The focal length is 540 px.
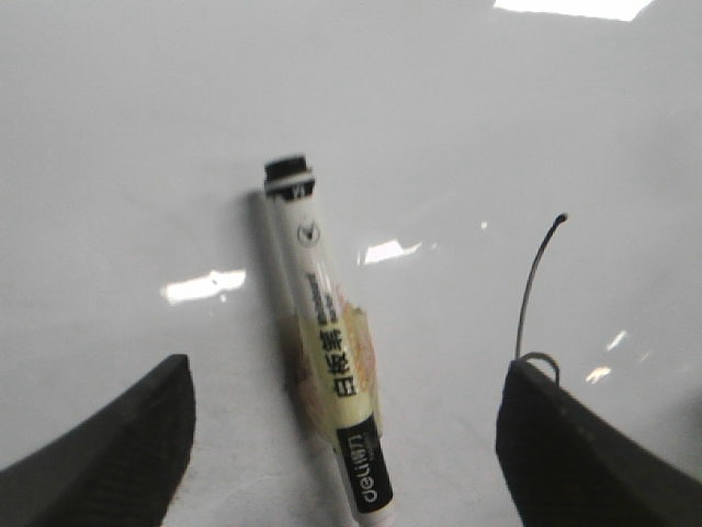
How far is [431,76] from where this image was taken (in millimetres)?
212

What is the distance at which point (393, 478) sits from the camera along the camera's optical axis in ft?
0.690

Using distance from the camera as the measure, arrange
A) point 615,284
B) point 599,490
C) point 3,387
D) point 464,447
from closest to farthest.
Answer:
point 599,490, point 3,387, point 464,447, point 615,284

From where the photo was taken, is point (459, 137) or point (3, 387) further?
point (459, 137)

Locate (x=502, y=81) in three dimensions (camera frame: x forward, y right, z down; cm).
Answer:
(22.9, 6.4, -6.7)

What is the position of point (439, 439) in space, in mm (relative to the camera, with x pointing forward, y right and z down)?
(220, 35, 80)

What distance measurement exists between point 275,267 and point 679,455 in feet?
0.820

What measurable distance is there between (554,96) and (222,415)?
7.56 inches

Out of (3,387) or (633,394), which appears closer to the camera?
(3,387)

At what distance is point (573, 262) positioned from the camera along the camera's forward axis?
0.830ft

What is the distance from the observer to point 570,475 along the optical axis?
8.4 centimetres

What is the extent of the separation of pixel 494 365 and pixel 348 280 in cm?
8.1

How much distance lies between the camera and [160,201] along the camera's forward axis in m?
0.166

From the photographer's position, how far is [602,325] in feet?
0.863

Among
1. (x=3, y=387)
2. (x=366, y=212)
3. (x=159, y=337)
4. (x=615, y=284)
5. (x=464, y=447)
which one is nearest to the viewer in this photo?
(x=3, y=387)

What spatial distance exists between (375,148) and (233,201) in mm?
58

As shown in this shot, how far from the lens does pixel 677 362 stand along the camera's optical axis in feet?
0.968

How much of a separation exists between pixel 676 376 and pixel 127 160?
0.291 meters

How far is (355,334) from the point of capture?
17.4cm

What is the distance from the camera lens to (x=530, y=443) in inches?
3.88

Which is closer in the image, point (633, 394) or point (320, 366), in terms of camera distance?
point (320, 366)

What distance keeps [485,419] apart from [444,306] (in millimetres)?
54

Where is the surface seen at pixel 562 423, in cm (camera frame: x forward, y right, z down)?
(8.8, 3.4, 2.9)
